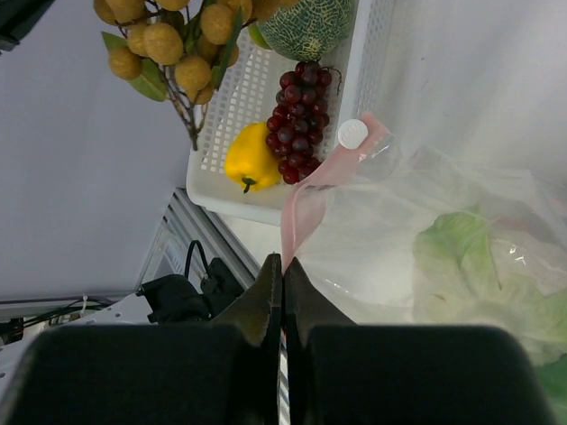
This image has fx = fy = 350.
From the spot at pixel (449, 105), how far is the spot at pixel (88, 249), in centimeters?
Somewhere around 68.0 cm.

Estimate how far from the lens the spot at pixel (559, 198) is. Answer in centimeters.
Roughly 28.7 cm from the viewpoint.

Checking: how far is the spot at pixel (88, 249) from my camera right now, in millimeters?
The camera is 702 mm from the spot at pixel (88, 249).

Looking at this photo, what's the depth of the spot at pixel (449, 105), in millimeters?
361 mm from the camera.

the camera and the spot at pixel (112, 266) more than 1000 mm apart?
No.

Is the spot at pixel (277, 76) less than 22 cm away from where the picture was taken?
No.

